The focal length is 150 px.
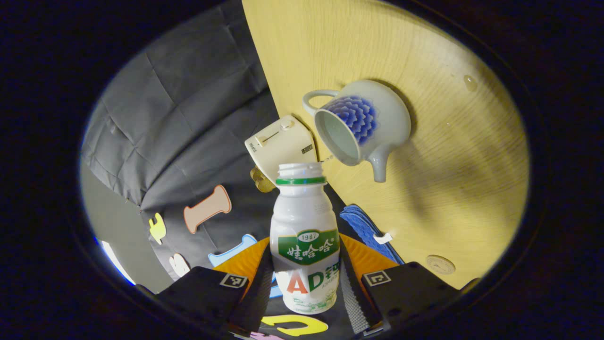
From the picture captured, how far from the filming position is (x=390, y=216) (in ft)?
0.822

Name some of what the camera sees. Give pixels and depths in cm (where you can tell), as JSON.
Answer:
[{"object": "open teapot", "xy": [361, 124], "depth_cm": 8.3}, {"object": "water bottle", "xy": [305, 235]}]

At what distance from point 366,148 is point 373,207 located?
0.264m

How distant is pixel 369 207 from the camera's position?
32.1 centimetres

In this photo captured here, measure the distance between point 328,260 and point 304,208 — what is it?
0.055m

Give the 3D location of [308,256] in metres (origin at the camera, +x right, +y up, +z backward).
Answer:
(0.005, -0.071, -0.097)

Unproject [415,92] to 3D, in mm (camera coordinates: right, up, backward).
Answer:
(81, 65, -69)

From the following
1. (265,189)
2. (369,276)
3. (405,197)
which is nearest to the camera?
(369,276)

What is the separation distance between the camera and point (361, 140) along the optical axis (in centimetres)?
8.6

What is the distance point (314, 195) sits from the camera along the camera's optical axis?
0.111m

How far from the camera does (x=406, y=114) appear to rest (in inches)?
3.30

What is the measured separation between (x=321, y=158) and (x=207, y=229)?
1.916 ft

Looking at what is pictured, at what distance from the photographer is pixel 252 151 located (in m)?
0.344

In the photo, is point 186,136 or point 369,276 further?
point 186,136

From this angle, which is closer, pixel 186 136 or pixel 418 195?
pixel 418 195

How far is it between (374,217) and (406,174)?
0.233 metres

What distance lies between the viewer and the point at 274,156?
342 millimetres

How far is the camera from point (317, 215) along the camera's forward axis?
10.6cm
